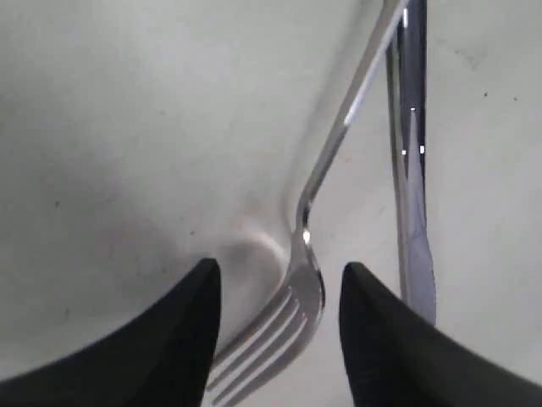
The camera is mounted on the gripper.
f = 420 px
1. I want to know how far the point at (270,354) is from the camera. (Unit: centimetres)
17.7 centimetres
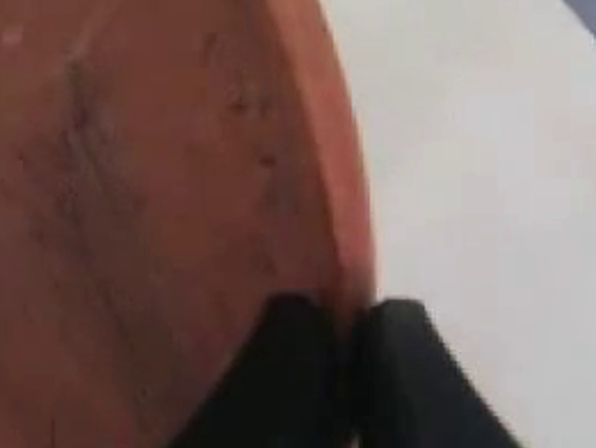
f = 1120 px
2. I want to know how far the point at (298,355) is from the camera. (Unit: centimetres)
10.2 centimetres
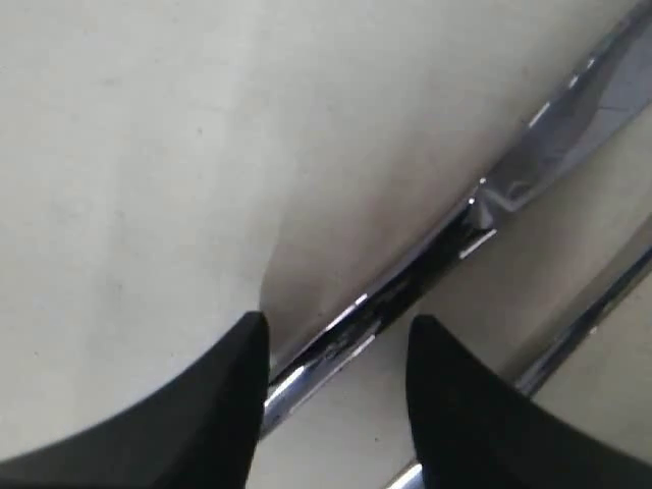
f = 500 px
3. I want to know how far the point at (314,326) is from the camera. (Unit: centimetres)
12.9 centimetres
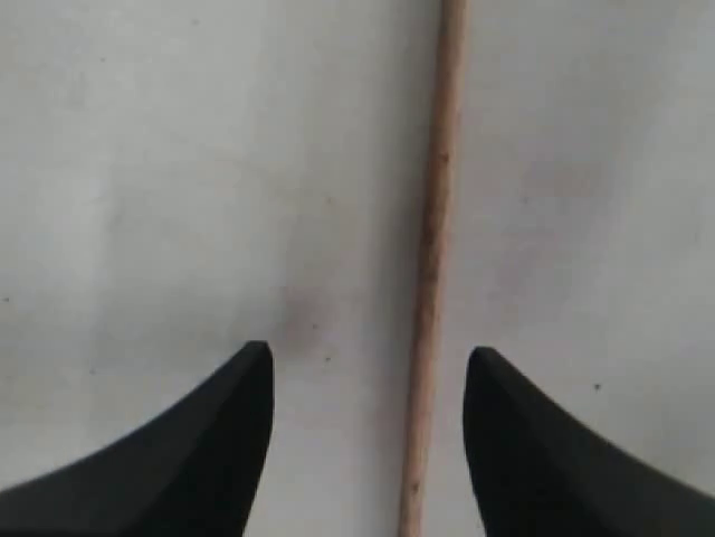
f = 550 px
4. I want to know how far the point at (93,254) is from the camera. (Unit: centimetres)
12.3 centimetres
